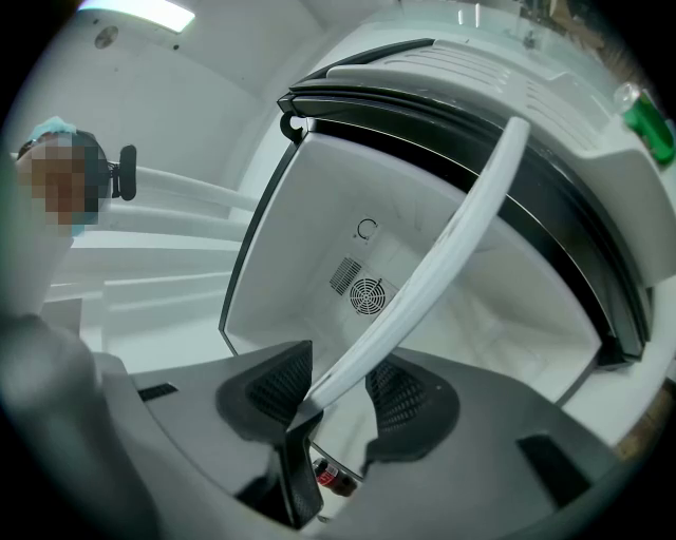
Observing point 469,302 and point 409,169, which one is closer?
point 409,169

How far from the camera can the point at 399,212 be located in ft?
0.789

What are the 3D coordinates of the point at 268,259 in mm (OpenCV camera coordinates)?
(-115, -11, 249)

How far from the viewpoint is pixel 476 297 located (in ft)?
0.807

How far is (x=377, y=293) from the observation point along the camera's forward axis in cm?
33.3

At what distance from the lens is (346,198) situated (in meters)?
0.298

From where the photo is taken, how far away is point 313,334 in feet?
1.292

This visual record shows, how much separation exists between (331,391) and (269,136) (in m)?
1.562

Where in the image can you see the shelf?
(445, 244)

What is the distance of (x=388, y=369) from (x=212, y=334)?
868 millimetres

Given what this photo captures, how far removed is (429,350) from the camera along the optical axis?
28.6 centimetres

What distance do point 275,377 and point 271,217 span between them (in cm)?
19.5

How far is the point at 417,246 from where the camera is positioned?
29.7 centimetres

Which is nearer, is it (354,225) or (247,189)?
(354,225)

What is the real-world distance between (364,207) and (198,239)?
1146 millimetres

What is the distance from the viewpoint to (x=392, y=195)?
0.190m

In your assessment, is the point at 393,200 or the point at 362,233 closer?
the point at 393,200

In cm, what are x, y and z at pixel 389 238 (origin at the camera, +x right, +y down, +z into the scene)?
(10.6, -5.9, 32.4)
